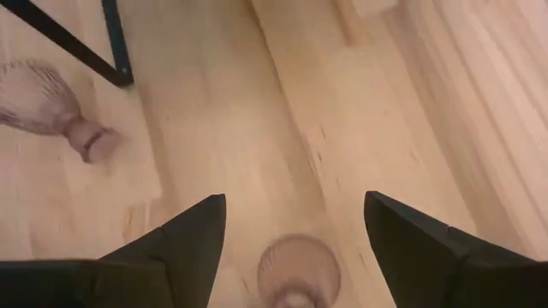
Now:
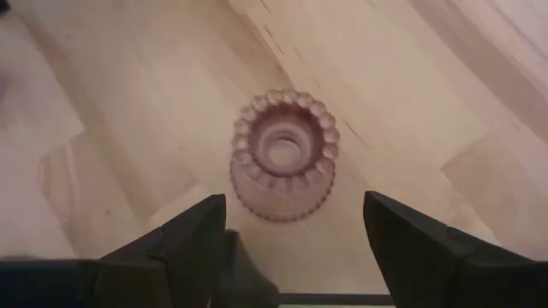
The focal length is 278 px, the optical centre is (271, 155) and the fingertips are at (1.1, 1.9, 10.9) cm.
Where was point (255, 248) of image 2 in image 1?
out of view
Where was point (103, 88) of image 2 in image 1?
[182, 167]
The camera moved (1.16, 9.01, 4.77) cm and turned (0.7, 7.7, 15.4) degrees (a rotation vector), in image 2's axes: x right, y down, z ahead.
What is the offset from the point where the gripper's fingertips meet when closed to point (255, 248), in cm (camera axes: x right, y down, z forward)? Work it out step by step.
Same point in image 1: out of view, so can't triangulate
Depth by eye ≈ 17.8 cm
Right of the camera = (x - centre x) × depth / focal length = (255 - 271) × 17.8 / 278 = -1.0 cm
Down from the camera = (y - centre y) × depth / focal length = (248 - 155) × 17.8 / 278 = 6.0 cm
From the fingertips = (right, down, depth) - fingertips = (-1.0, 6.0, 17.8) - (1.1, 1.9, 10.9) = (-2.1, 4.1, 6.9) cm
Would closing now pinch that exact spot? no
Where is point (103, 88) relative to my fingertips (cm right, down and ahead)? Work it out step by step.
Same point in image 1: (182, 167)
Lens distortion: small
Without the rotation = (182, 167) rotated by (-0.7, -7.7, -15.4) degrees = (146, 201)
Disparity in y = 201 - 88 = 113 px
Pixels from centre = 201 - 155 = 46 px
Depth = (focal length × move down - pixels from centre × move ahead) / disparity = (278 × 9.01 - 46 × 4.77) / 113 = (2504.78 - 219.42) / 113 = 2285.36 / 113 = 20.2 cm
Right of the camera ≈ -12.4 cm
Down from the camera ≈ -4.9 cm
From the fingertips = (right, down, depth) - fingertips = (-12.4, -4.9, 20.2) - (1.1, 1.9, 10.9) = (-13.5, -6.8, 9.3) cm
Would closing now pinch that exact spot? no
